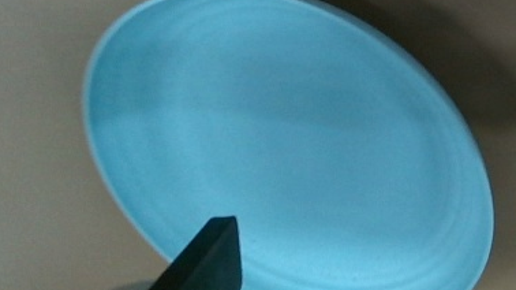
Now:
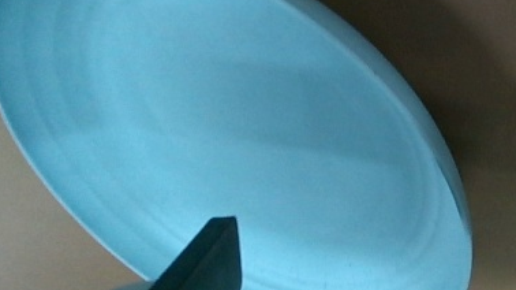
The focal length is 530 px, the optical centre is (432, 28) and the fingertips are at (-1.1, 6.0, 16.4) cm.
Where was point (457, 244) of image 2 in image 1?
[477, 225]
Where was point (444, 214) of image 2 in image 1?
[465, 202]
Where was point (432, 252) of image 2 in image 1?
[453, 237]
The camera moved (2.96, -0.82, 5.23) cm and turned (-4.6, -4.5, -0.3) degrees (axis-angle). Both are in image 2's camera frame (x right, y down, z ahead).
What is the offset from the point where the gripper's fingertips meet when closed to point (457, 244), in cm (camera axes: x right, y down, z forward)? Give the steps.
Match in image 1: (477, 225)
Lens distortion: small
With the camera's turn undone = (477, 225) rotated by (4.6, 4.5, 0.3) degrees = (517, 180)
Disparity in y = 180 − 244 = -64 px
Pixels from centre = 180 − 28 = 152 px
Depth = (focal length × move down − pixels from centre × move ahead) / disparity = (530 × (-0.82) − 152 × 5.23) / (-64) = (-434.6 − 794.96) / (-64) = -1229.56 / (-64) = 19.2 cm
Right of the camera = (x − centre x) × depth / focal length = (457 − 432) × 19.2 / 530 = 0.9 cm
Down from the camera = (y − centre y) × depth / focal length = (244 − 28) × 19.2 / 530 = 7.8 cm
Offset = (right, down, depth) − fingertips = (0.9, 7.8, 19.2) − (-1.1, 6.0, 16.4) = (2.0, 1.8, 2.8) cm
Between the fingers? no
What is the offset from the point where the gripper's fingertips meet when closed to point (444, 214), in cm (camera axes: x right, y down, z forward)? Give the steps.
Match in image 1: (465, 202)
Lens distortion: small
With the camera's turn undone = (465, 202) rotated by (4.6, 4.5, 0.3) degrees = (505, 157)
Disparity in x = 505 − 444 = 61 px
Pixels from centre = 505 − 432 = 73 px
Depth = (focal length × move right − pixels from centre × move ahead) / disparity = (530 × 2.96 − 73 × 5.23) / 61 = (1568.8 − 381.79) / 61 = 1187.01 / 61 = 19.5 cm
Right of the camera = (x − centre x) × depth / focal length = (444 − 432) × 19.5 / 530 = 0.4 cm
Down from the camera = (y − centre y) × depth / focal length = (214 − 28) × 19.5 / 530 = 6.8 cm
Offset = (right, down, depth) − fingertips = (0.4, 6.8, 19.5) − (-1.1, 6.0, 16.4) = (1.5, 0.8, 3.1) cm
Between the fingers? no
